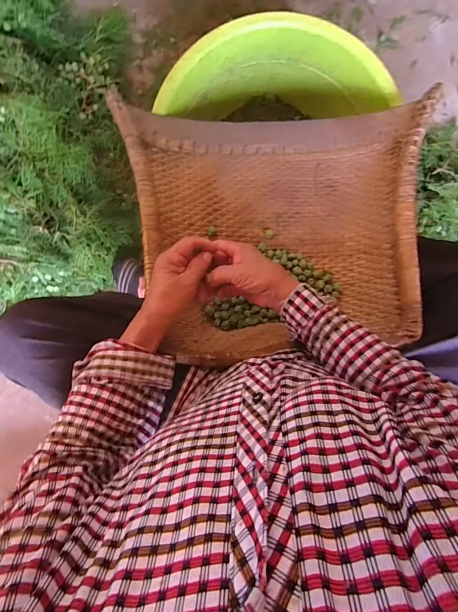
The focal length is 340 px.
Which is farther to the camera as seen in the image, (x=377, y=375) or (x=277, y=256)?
(x=277, y=256)

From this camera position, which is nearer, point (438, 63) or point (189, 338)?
point (189, 338)

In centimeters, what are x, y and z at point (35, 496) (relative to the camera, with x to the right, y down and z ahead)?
(-16.5, 16.2, 28.9)

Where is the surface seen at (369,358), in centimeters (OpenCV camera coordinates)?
(14.7, 5.5, 35.5)

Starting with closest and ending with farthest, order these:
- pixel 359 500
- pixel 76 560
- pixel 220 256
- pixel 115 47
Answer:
pixel 359 500 < pixel 76 560 < pixel 220 256 < pixel 115 47

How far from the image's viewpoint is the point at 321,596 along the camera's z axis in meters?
0.166

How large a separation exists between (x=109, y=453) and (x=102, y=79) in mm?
754

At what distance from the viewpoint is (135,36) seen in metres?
0.775

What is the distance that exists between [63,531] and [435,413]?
310 millimetres

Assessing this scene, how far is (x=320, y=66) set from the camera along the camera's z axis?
634 millimetres

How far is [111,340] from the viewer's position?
15.59 inches

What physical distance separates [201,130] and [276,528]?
0.608 meters

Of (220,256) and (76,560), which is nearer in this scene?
(76,560)

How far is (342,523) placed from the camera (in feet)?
0.643

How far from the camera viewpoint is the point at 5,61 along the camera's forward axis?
0.633 meters

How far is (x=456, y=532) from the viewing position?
0.570ft

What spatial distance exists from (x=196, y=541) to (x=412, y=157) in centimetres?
57.8

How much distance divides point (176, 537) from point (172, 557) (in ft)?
0.039

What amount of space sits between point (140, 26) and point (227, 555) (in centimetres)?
98.9

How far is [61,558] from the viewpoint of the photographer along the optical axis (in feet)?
0.739

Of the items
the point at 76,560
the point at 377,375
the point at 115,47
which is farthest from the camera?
the point at 115,47

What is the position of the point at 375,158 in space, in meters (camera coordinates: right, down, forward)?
(0.249, -0.250, 0.578)

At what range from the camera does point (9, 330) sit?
1.260ft
